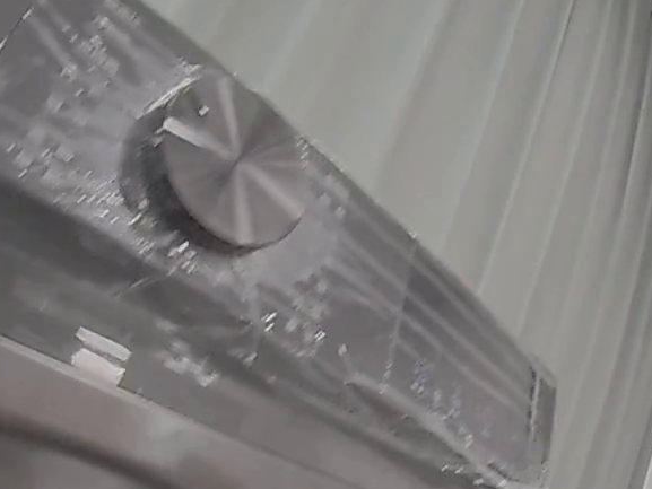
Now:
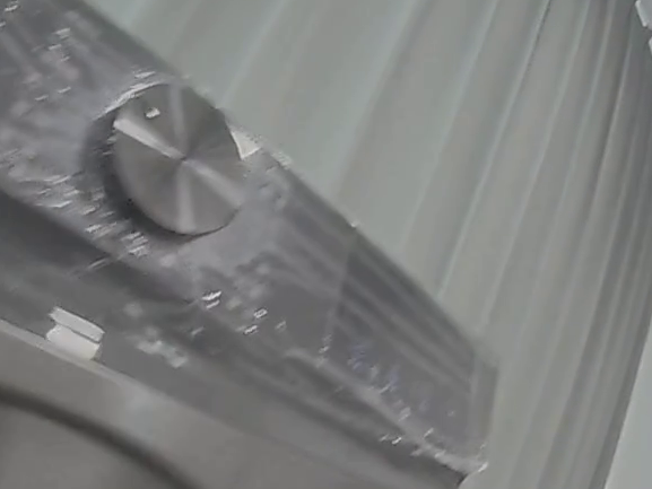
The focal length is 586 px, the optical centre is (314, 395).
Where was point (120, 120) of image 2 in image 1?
[166, 118]
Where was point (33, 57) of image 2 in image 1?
[69, 47]
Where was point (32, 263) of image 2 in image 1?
[63, 280]
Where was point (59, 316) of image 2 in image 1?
[84, 337]
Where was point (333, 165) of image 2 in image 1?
[368, 176]
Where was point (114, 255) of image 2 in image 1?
[163, 272]
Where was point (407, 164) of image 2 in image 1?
[436, 178]
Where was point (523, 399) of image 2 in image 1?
[557, 415]
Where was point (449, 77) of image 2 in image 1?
[475, 89]
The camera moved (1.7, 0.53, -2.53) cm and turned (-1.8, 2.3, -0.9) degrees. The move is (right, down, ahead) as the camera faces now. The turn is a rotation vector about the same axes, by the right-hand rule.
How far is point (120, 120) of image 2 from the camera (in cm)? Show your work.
Match in image 1: (166, 118)
Lens distortion: too large to triangulate
Depth by eye ≈ 18.3 cm
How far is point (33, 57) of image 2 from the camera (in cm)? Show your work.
Match in image 1: (69, 47)
Lens distortion: too large to triangulate
Depth by eye ≈ 16.9 cm
